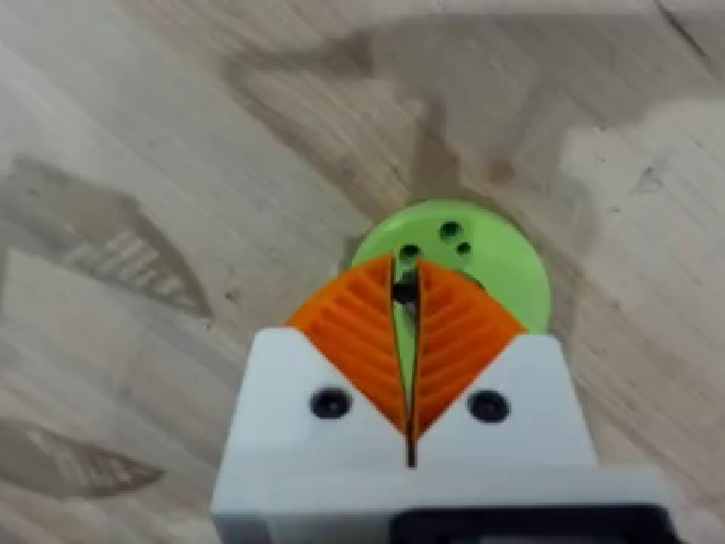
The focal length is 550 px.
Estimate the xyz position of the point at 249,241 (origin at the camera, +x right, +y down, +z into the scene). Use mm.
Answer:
(-50, -14, 253)

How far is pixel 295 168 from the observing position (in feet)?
0.78

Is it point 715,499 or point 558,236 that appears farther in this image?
point 715,499

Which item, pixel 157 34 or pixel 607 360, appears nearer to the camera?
pixel 157 34

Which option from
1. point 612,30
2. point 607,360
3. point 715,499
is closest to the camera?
point 612,30

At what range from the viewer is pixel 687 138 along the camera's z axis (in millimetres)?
219

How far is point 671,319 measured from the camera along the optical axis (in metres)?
0.25

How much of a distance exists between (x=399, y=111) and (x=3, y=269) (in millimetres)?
201

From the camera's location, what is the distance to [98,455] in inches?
12.08

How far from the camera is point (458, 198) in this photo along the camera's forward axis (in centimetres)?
23.6

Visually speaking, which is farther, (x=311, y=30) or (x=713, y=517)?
(x=713, y=517)

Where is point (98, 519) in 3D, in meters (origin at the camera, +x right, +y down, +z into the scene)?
(-0.149, 0.140, 0.324)

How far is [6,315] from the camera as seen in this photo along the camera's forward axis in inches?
11.05

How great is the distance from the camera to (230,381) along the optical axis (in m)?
0.28

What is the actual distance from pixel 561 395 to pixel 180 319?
19.2 centimetres

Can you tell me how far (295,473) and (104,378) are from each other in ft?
0.67

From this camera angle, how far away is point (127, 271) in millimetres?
265

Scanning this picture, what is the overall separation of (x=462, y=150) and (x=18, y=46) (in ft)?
0.61

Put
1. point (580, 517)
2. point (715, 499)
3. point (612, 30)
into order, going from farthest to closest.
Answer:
point (715, 499), point (612, 30), point (580, 517)

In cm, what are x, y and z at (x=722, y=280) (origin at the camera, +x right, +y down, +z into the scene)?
(16.1, 0.4, 23.7)

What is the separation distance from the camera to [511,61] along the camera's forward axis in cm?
21.5

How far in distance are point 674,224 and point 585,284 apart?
4.5cm

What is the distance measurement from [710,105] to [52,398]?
33.8 cm
